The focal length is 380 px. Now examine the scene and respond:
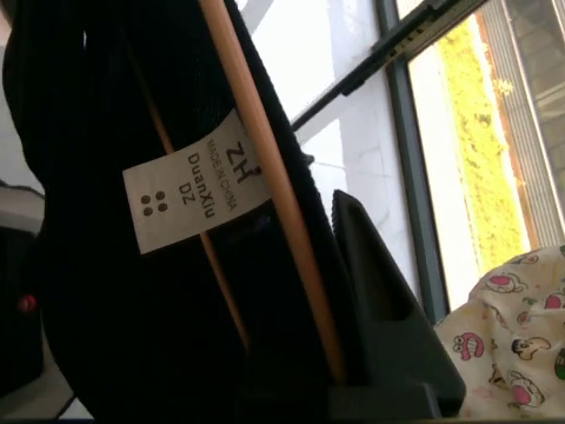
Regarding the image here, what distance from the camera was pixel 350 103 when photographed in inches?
42.44

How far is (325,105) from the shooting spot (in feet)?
3.413

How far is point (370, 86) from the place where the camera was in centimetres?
113.0

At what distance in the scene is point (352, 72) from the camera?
3.579 ft

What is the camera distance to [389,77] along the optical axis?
1.145 m

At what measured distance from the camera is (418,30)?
1.006 metres
